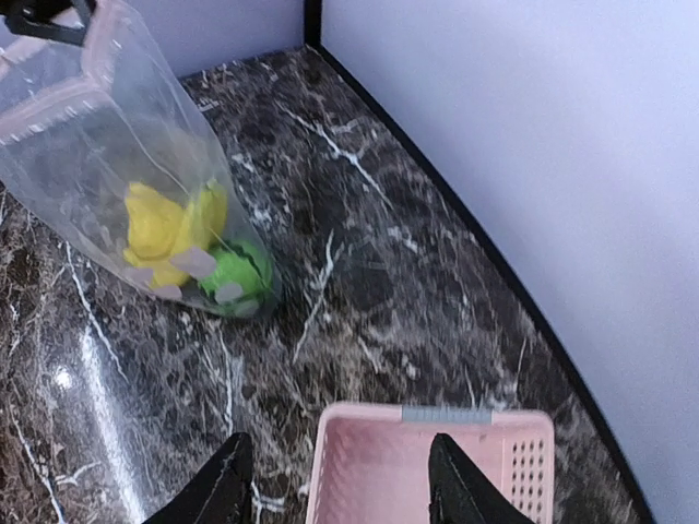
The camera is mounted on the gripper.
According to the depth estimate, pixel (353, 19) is 58.0 centimetres from the camera.
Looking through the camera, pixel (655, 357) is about 28.8 centimetres away.
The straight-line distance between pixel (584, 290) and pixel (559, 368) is 10.0 centimetres.
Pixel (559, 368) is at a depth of 38.9 centimetres.
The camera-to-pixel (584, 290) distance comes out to 36.6 centimetres.
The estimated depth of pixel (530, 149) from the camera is 37.4 centimetres.
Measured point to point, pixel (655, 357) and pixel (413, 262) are 31.0 centimetres apart.
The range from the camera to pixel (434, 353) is 39.3 centimetres.
